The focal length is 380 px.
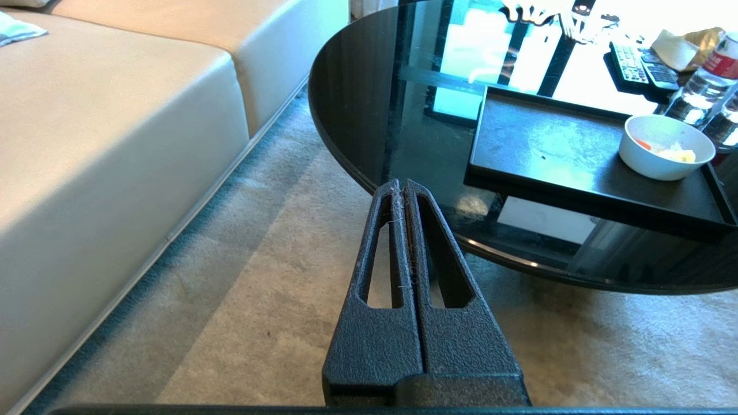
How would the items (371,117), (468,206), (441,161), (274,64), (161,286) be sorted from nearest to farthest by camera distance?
(468,206)
(441,161)
(371,117)
(161,286)
(274,64)

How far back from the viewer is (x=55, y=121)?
25.14 inches

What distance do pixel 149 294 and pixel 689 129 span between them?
1121mm

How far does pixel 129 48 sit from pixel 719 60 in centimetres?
119.4

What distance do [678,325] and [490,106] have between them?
0.72 meters

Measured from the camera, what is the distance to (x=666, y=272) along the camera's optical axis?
1.525 ft

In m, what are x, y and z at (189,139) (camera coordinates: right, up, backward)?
(-0.386, 0.165, -0.811)

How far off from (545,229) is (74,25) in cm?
115.7

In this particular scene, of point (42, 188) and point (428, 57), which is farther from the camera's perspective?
point (428, 57)

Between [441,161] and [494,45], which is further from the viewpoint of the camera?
[494,45]

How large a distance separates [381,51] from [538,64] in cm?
34.8

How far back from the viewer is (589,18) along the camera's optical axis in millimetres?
1011

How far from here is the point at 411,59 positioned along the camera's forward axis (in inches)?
31.84

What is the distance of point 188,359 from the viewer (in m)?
0.79

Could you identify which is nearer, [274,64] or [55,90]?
[55,90]

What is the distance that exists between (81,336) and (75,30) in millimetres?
727

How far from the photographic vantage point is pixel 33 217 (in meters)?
0.52

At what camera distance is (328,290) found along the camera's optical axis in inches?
36.44

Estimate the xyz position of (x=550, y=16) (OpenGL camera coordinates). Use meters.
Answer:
(0.495, 0.543, -1.013)

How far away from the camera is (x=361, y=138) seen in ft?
2.03

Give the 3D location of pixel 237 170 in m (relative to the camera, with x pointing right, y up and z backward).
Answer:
(-0.425, 0.145, -1.221)

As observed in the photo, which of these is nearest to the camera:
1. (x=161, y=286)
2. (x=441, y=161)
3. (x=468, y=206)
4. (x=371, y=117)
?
(x=468, y=206)

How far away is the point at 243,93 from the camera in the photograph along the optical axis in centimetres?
99.2
